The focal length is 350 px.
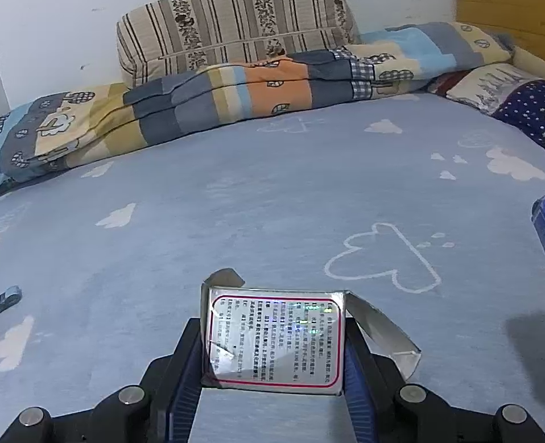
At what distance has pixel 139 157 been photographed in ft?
2.739

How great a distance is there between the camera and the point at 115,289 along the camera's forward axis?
0.406 m

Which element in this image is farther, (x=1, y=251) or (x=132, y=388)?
(x=1, y=251)

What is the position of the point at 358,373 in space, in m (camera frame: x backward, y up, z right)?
(-0.085, -0.040, 0.023)

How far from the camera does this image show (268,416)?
0.810ft

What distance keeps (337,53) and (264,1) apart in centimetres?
33.3

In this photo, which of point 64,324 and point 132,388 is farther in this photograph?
point 64,324

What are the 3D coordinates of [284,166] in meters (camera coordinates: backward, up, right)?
(-0.636, 0.100, 0.021)

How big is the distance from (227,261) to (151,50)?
84.8 cm

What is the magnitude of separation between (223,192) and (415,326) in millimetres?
389

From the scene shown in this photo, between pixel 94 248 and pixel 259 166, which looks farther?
pixel 259 166

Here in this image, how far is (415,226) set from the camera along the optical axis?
0.424 metres

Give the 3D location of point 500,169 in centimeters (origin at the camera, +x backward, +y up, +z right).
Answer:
(-51.7, 9.7, 40.2)

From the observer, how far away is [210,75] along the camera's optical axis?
2.845ft

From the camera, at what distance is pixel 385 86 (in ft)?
3.010

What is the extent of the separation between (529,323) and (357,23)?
1.251 metres

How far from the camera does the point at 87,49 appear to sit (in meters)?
1.026

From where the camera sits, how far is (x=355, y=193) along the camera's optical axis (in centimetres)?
51.4

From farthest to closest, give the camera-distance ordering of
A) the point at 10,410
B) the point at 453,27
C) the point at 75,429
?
the point at 453,27 > the point at 10,410 > the point at 75,429

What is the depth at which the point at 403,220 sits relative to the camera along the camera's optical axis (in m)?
0.438

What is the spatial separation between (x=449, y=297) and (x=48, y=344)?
1.490 feet

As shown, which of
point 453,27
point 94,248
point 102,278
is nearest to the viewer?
point 102,278

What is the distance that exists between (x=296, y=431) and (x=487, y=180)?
18.98 inches
